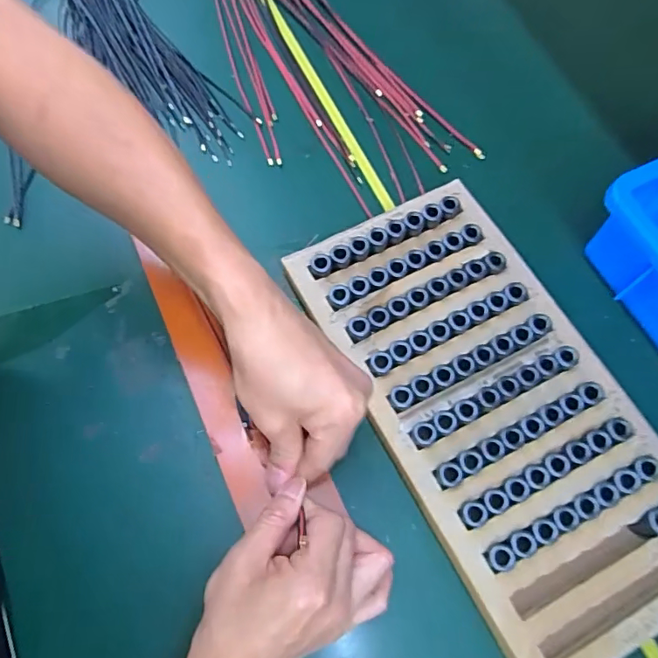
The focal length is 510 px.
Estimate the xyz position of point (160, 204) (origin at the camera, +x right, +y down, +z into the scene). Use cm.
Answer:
(-9.7, -7.0, 29.7)

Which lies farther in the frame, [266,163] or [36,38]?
[266,163]

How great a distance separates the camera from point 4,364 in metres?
0.39

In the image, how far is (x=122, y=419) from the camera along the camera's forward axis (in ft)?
1.27

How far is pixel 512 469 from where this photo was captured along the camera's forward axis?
0.35m

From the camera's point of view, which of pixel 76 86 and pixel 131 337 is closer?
pixel 76 86

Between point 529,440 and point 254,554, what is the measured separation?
0.21 meters

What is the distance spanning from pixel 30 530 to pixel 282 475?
20.4 cm

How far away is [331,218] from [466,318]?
15.3 cm

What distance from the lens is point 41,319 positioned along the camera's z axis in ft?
1.36

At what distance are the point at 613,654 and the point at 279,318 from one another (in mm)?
300

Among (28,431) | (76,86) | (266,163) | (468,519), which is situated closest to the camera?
(76,86)

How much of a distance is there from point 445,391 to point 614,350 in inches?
6.57

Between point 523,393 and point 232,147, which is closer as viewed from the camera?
point 523,393

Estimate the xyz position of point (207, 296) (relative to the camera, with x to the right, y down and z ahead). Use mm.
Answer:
(-74, -18, 309)

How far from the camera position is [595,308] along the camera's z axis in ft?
1.48

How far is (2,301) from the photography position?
1.383ft

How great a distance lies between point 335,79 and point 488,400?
36.4 centimetres

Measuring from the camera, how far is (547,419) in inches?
14.55

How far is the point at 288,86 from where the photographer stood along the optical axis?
530 millimetres

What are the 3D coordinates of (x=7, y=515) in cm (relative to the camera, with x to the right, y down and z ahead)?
(-24.4, 14.1, 36.2)

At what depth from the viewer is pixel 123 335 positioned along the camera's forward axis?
412 mm

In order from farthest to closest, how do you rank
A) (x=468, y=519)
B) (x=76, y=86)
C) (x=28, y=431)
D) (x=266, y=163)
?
(x=266, y=163), (x=28, y=431), (x=468, y=519), (x=76, y=86)
